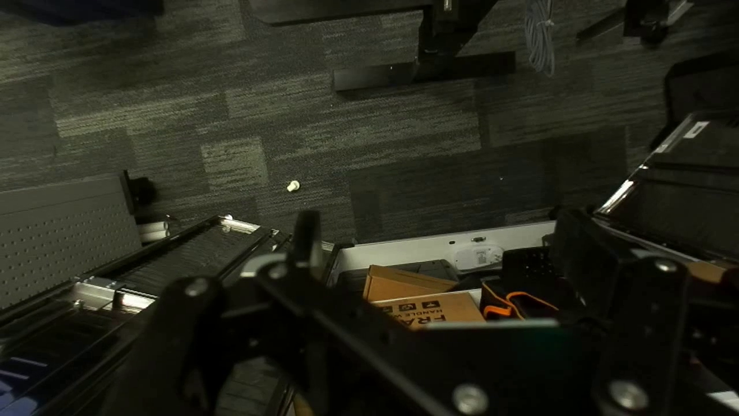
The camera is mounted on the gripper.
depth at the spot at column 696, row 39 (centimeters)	143.6
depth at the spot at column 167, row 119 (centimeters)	152.1
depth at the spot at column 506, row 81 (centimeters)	147.4
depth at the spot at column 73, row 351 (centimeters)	55.2
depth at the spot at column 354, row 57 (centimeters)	147.9
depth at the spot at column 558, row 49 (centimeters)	145.4
